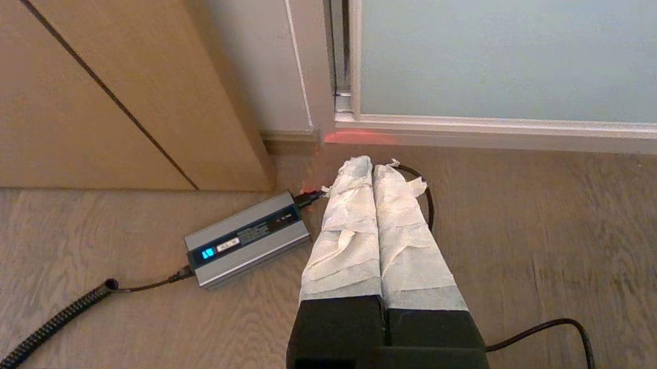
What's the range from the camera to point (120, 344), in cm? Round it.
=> Around 70 cm.
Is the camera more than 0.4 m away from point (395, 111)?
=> Yep.
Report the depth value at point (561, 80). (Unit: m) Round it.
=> Around 0.66 m.
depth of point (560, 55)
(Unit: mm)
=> Around 606 mm.
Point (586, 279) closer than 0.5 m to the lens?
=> Nope.
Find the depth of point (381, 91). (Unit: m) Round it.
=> Around 0.72 m.
